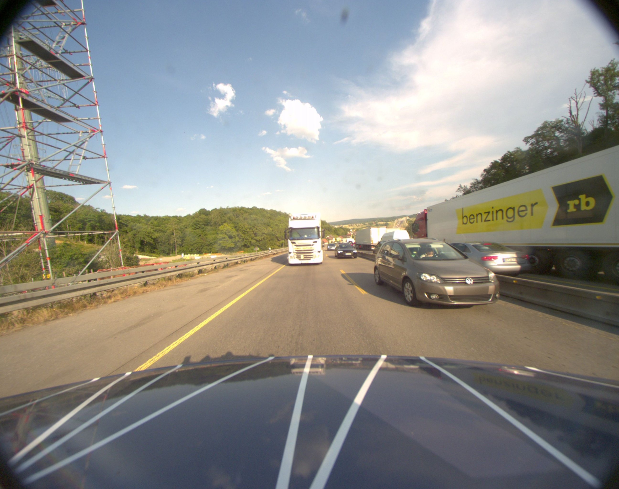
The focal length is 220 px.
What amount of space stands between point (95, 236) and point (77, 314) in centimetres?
475

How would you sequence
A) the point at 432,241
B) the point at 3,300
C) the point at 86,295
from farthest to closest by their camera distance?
the point at 432,241 > the point at 86,295 > the point at 3,300

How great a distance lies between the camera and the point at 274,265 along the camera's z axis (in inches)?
695

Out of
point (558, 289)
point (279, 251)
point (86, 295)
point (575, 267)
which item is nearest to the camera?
point (86, 295)

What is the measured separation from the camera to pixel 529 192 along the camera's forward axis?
853cm

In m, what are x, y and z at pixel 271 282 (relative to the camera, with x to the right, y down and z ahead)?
(-1.72, 1.56, 9.48)

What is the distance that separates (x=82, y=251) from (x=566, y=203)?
6810cm

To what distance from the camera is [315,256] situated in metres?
16.1

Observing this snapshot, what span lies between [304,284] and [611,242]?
9.35m

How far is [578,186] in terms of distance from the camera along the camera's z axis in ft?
22.6

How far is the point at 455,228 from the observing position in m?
13.1

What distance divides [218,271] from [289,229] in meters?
5.42

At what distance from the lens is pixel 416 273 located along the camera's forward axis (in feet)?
18.1

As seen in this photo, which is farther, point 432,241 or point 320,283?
point 432,241

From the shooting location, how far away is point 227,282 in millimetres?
9985

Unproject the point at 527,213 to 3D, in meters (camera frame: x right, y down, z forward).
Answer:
(8.57, -1.33, 8.58)

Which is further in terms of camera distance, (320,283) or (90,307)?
(320,283)

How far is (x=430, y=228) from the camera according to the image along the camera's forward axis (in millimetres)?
15911

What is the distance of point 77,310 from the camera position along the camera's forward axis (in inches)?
223

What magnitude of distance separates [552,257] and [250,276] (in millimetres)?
12957

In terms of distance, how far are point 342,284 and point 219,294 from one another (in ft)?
15.0

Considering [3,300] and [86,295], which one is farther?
[86,295]

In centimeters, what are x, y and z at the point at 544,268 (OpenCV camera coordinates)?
(880, 80, 819)
